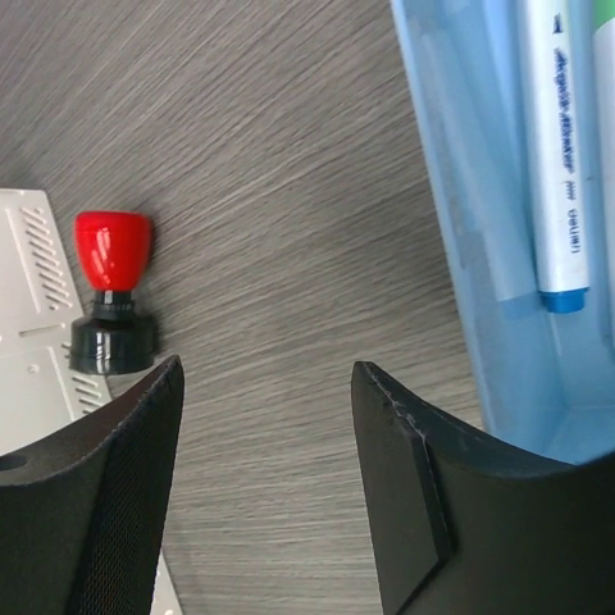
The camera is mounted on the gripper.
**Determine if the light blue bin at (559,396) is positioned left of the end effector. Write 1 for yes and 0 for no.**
0

